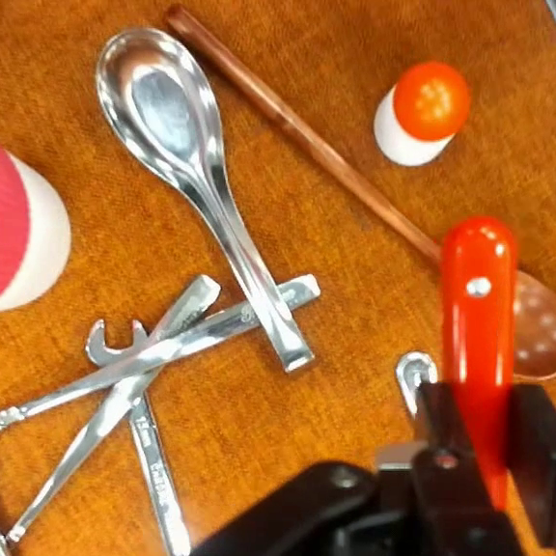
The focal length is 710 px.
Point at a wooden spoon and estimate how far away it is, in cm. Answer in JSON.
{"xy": [545, 332], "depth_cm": 31.6}
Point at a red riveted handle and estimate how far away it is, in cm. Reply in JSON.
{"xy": [477, 250], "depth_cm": 16.1}
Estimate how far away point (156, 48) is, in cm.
28.3
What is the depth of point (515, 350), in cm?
31.5
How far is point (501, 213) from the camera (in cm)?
32.4
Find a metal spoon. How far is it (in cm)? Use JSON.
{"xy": [154, 94], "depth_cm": 28.8}
